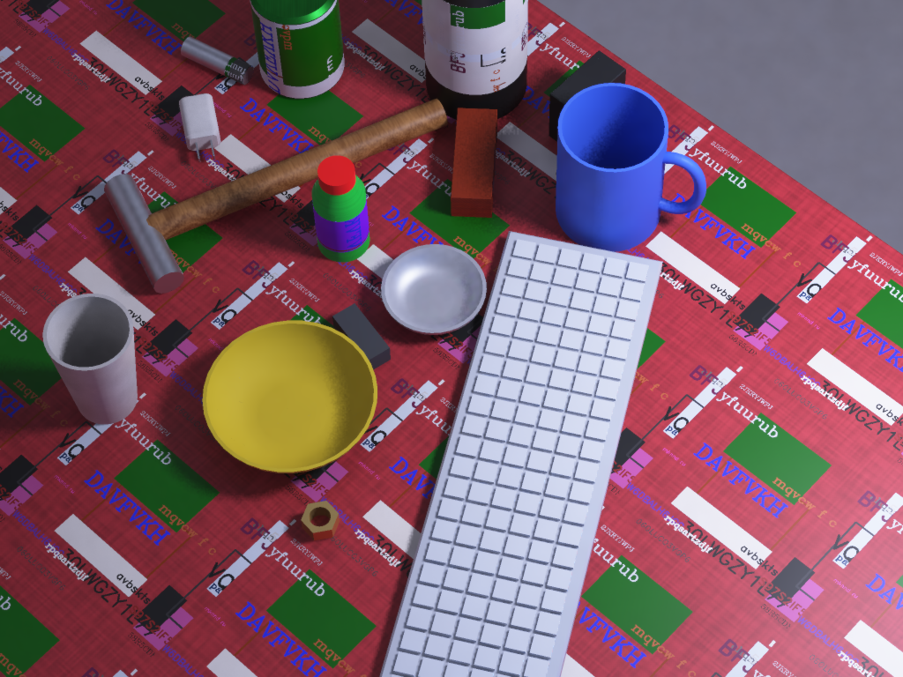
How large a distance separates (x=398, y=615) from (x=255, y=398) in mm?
228

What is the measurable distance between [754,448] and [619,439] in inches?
4.19

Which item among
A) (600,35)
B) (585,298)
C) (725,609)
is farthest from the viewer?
(600,35)

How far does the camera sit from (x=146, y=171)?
2041 mm

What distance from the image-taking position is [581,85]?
2.003m

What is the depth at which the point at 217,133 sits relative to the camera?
6.679 ft

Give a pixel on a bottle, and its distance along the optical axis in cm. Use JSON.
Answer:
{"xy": [340, 211], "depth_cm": 192.7}

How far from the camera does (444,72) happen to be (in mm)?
2015

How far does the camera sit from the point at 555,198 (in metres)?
1.996

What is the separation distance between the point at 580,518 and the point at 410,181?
35.7 centimetres

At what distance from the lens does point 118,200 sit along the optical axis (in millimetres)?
1996

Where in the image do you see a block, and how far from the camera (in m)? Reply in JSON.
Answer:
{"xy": [473, 162], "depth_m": 2.004}

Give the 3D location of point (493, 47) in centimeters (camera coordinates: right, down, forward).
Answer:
(3.5, -24.0, 197.5)

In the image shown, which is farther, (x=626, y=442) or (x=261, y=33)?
(x=261, y=33)

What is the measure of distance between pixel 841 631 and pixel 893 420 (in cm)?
19.1

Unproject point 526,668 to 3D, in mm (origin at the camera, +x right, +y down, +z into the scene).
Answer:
(55, 245, 1777)

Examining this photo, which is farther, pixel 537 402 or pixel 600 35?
pixel 600 35

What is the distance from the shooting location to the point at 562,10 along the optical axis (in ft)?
10.389

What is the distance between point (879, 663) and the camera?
1.792 meters
